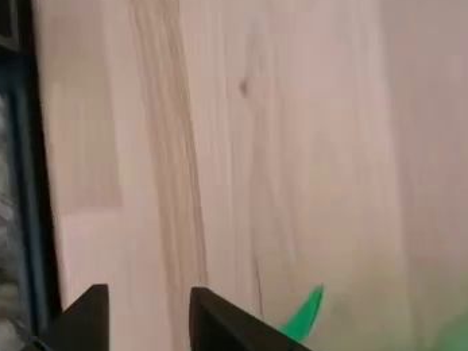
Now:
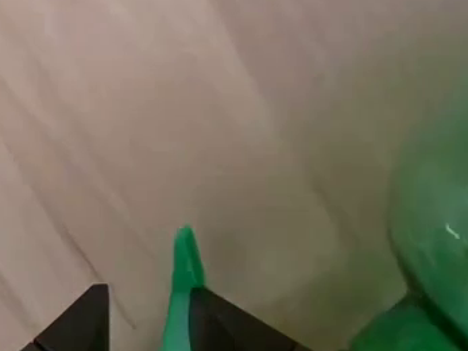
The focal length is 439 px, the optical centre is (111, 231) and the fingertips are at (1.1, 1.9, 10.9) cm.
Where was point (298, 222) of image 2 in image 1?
[391, 315]
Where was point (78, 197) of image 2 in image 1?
[272, 241]
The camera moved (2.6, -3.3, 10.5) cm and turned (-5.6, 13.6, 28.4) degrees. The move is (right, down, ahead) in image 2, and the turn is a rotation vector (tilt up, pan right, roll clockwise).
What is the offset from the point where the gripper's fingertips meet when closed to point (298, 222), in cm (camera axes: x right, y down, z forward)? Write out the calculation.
In image 1: (391, 315)
Lens distortion: small
With the camera's turn undone = (391, 315) rotated by (5.6, -13.6, -28.4) degrees = (260, 163)
Shift in y = 163 − 222 = -59 px
Pixels from centre = 163 − 231 = -68 px
Depth = (focal length × move down − pixels from centre × move ahead) / shift = (439 × (-3.3) − (-68) × 10.5) / (-59) = (-1448.7 − (-714)) / (-59) = -734.7 / (-59) = 12.5 cm
Right of the camera = (x − centre x) × depth / focal length = (298 − 111) × 12.5 / 439 = 5.3 cm
Down from the camera = (y − centre y) × depth / focal length = (222 − 231) × 12.5 / 439 = -0.3 cm
Offset = (right, down, depth) − fingertips = (5.3, -0.3, 12.5) − (1.1, 1.9, 10.9) = (4.2, -2.2, 1.6) cm
Is that point where the fingertips would close? no
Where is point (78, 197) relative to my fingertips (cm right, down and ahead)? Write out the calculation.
In image 1: (272, 241)
Lens distortion: small
With the camera's turn undone = (272, 241) rotated by (5.6, -13.6, -28.4) degrees = (142, 150)
Shift in x = 142 − 78 = 64 px
Pixels from centre = 142 − 111 = 31 px
Depth = (focal length × move right − pixels from centre × move ahead) / shift = (439 × 2.6 − 31 × 10.5) / 64 = (1141.4 − 325.5) / 64 = 815.9 / 64 = 12.7 cm
Right of the camera = (x − centre x) × depth / focal length = (78 − 111) × 12.7 / 439 = -1.0 cm
Down from the camera = (y − centre y) × depth / focal length = (197 − 231) × 12.7 / 439 = -1.0 cm
Offset = (right, down, depth) − fingertips = (-1.0, -1.0, 12.7) − (1.1, 1.9, 10.9) = (-2.1, -2.9, 1.8) cm
Is that point where the fingertips would close? no
